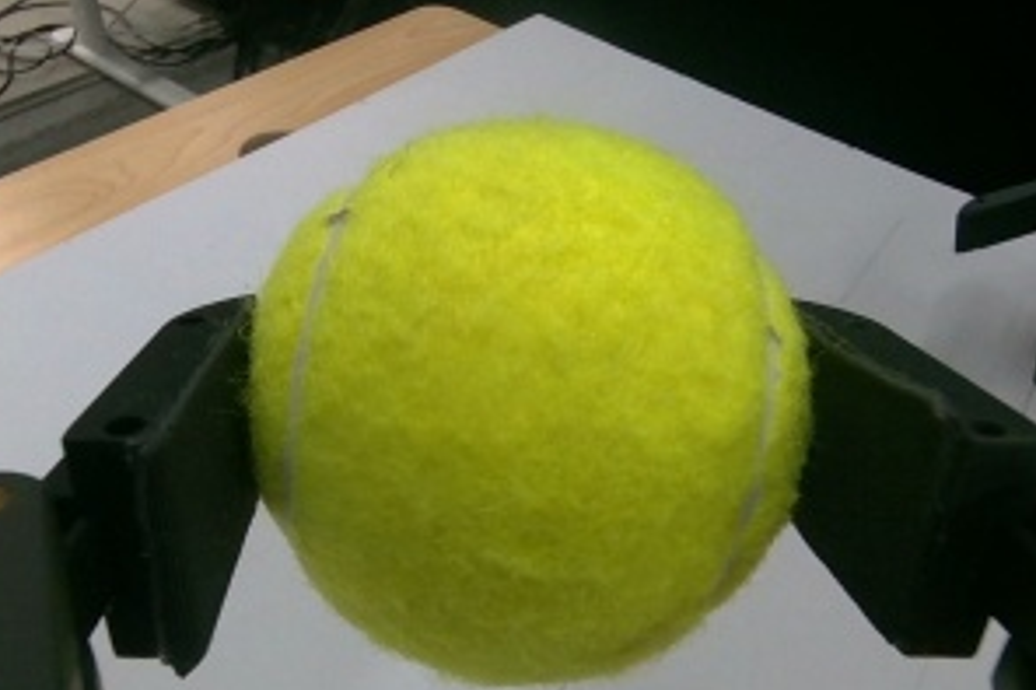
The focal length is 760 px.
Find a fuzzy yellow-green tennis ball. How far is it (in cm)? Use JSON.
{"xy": [530, 397], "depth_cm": 5.8}
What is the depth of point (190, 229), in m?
0.37
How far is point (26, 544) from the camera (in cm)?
6.6
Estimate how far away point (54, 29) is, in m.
1.94
